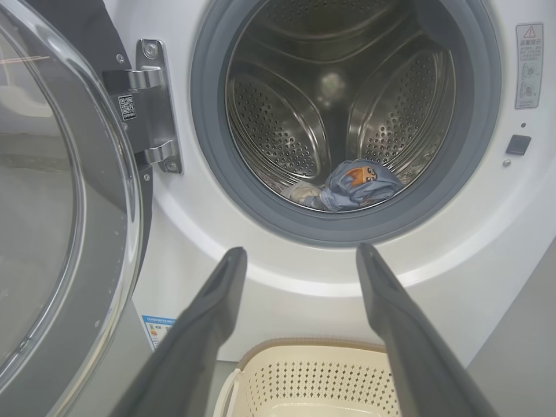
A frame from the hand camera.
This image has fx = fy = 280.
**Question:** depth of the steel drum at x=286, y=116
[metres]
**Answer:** 0.65m

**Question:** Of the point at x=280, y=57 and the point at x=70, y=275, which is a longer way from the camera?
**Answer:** The point at x=280, y=57

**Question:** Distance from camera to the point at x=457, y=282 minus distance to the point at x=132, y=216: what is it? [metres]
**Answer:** 0.18m

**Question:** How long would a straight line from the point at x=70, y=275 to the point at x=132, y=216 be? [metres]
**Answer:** 0.09m

